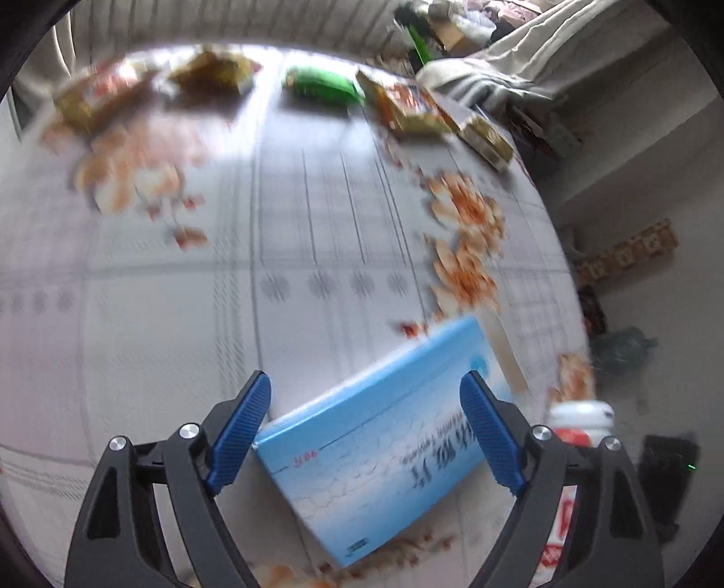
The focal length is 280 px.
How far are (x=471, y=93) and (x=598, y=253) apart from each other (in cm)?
122.2

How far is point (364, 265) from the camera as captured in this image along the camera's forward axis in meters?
0.169

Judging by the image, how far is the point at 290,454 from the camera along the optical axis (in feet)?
0.295

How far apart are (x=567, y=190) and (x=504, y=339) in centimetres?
119.9

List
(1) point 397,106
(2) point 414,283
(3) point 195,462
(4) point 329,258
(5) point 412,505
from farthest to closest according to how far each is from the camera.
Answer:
1. (1) point 397,106
2. (2) point 414,283
3. (4) point 329,258
4. (5) point 412,505
5. (3) point 195,462

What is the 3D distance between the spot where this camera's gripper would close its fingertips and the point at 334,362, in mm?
19

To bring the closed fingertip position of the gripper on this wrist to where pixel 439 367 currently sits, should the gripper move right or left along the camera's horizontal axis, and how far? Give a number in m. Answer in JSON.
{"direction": "right", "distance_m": 0.037}

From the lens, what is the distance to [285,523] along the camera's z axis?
0.338 ft

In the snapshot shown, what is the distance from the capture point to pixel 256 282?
13.7 cm

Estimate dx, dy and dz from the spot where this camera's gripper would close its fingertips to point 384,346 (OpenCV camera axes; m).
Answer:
(0.013, -0.011, 0.027)

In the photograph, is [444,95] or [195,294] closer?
[195,294]

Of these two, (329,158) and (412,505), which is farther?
(329,158)

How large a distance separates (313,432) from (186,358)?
0.070 metres

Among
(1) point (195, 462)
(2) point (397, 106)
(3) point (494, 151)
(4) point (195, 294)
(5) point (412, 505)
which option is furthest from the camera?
(3) point (494, 151)

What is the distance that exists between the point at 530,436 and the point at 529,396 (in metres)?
0.167

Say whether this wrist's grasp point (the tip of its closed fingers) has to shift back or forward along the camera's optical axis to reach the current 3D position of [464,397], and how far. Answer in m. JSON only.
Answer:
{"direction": "back", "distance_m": 0.028}

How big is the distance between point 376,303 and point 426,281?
4.5cm

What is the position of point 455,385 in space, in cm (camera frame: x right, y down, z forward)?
(4.6, 4.0, 12.9)

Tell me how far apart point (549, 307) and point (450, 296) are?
0.153 meters

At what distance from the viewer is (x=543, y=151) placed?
0.739 metres

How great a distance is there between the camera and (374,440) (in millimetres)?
104

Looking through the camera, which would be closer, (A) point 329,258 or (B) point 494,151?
(A) point 329,258

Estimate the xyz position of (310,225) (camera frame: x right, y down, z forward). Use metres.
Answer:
(-0.032, -0.048, 0.161)

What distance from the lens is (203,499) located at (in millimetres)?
46

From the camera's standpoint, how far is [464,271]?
20.7cm

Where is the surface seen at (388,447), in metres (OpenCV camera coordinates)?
(0.011, 0.059, 0.105)

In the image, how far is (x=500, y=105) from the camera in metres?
0.623
